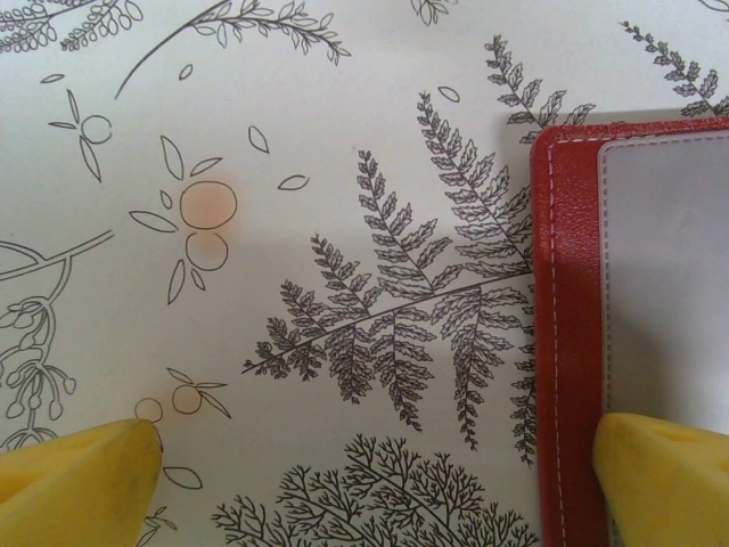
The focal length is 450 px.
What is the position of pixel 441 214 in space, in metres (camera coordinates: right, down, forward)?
(0.016, -0.013, 0.097)

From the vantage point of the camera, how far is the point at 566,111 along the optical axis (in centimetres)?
9.6

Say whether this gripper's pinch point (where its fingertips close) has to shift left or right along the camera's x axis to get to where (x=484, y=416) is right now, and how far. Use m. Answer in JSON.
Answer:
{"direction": "right", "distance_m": 0.024}

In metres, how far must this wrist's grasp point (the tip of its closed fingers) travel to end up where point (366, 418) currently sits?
0.005

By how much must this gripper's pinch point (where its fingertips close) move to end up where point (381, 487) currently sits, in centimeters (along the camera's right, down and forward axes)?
(0.1, 1.3, 0.4)

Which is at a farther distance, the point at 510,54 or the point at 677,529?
the point at 510,54

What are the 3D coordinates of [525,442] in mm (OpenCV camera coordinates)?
(35, 37, 97)

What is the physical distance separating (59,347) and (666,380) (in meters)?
0.133

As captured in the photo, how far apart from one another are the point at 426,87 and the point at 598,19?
0.131 feet

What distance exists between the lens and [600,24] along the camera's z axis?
0.312ft

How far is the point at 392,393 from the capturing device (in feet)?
0.319

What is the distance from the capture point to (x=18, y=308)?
0.099 m

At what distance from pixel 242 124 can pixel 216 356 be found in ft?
0.168

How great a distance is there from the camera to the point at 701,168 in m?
0.090

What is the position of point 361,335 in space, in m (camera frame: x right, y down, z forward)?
(-0.001, 0.013, 0.097)

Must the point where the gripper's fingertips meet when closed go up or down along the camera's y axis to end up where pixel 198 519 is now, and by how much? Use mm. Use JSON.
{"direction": "down", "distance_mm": 21}

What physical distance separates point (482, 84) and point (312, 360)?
71 millimetres

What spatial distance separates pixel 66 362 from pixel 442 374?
0.276 ft

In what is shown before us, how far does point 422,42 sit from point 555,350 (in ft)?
0.237

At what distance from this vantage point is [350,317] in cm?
9.7

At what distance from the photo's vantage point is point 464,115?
0.315 feet

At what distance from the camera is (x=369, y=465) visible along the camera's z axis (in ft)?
0.321

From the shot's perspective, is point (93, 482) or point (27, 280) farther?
point (27, 280)

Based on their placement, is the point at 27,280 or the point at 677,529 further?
the point at 27,280

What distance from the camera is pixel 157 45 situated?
97 millimetres
